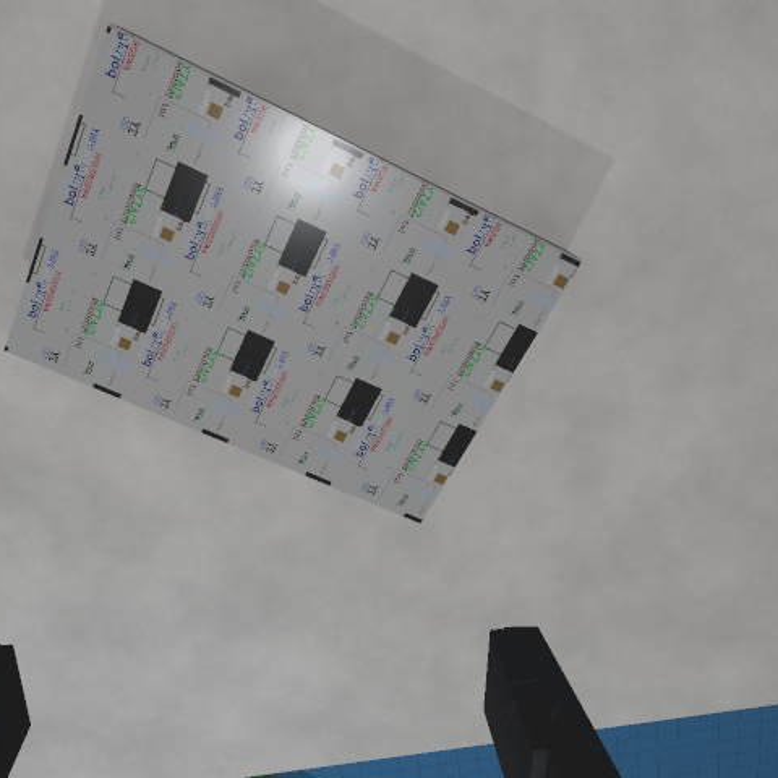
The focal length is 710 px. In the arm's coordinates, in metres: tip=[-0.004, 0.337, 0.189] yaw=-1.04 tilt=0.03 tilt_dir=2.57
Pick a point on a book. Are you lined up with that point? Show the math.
Book: pixel (277, 282)
Spot straight below the gripper: (298, 309)
Offset right in the picture ≈ -0.008 m
Offset up in the picture ≈ 0.012 m
Picture right, in the arm's axes = (cos(yaw), sin(yaw)) = (cos(-1.04), sin(-1.04)) = (0.506, -0.862)
Picture up, in the arm's axes = (-sin(yaw), cos(yaw)) = (0.862, 0.506)
Move = offset right × picture right + offset up × picture up = -0.008 × (0.506, -0.862) + 0.012 × (0.862, 0.506) = (0.006, 0.013) m
Goal = tip + move = (-0.004, 0.337) + (0.006, 0.013) = (0.002, 0.350) m
Length of the move = √(0.006² + 0.013²) = 0.014 m
Lined up (within 0.02 m)? 0.014 < 0.02, so yes
